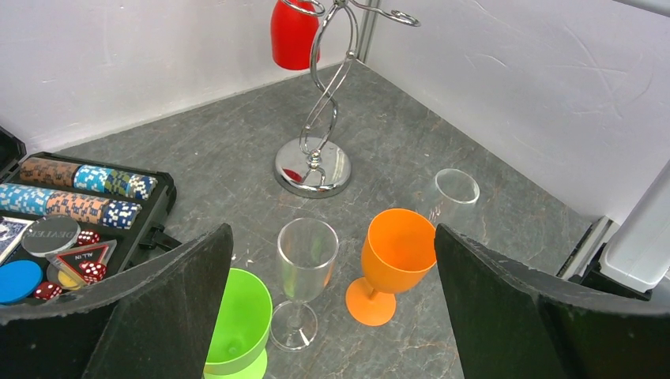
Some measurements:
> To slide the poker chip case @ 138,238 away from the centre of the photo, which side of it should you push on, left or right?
right
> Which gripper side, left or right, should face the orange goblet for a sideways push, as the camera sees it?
right
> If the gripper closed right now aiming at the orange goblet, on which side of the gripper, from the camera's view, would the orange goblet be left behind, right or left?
right
